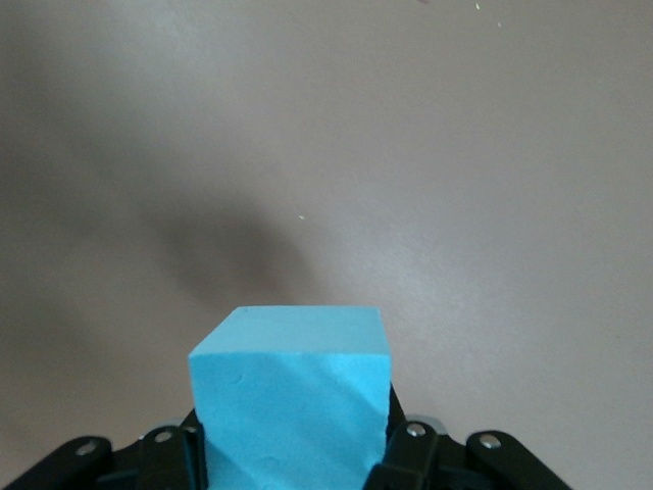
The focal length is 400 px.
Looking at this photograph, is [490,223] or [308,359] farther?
[490,223]

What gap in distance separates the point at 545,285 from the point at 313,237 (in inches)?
7.73

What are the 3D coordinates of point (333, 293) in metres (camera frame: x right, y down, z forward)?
(0.003, 0.038, 0.323)

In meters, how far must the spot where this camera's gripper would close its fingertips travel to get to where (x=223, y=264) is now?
0.180

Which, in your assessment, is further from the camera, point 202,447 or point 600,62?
point 600,62

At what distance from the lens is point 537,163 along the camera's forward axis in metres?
0.322

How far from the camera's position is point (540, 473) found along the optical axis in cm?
9.2

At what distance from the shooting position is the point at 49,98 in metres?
0.312

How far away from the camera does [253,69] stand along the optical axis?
1.034 ft

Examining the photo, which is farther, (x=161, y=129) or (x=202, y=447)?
(x=161, y=129)

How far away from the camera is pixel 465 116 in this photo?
1.047ft

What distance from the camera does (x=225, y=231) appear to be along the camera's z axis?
320mm

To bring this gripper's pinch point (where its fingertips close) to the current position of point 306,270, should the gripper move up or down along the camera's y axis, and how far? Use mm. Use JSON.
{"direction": "up", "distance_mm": 41}

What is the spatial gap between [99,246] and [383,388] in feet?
0.956

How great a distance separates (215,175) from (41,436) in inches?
10.24

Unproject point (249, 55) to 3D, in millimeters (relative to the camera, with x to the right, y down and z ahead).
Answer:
(-64, -153, 314)

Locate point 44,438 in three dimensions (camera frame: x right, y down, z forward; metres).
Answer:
(-0.235, 0.159, 0.324)

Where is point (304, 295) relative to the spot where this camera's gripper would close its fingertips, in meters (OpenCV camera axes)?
(-0.009, -0.020, 0.159)

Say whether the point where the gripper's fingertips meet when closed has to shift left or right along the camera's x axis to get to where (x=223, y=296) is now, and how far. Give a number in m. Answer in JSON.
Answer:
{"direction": "left", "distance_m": 0.075}

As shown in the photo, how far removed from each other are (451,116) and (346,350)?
26.3 cm

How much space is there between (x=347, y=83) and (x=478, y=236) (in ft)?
0.536

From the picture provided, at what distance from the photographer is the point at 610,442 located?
0.333m

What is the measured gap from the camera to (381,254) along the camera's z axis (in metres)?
0.323

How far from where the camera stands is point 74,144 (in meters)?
0.315

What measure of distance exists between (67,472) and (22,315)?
29.2 cm
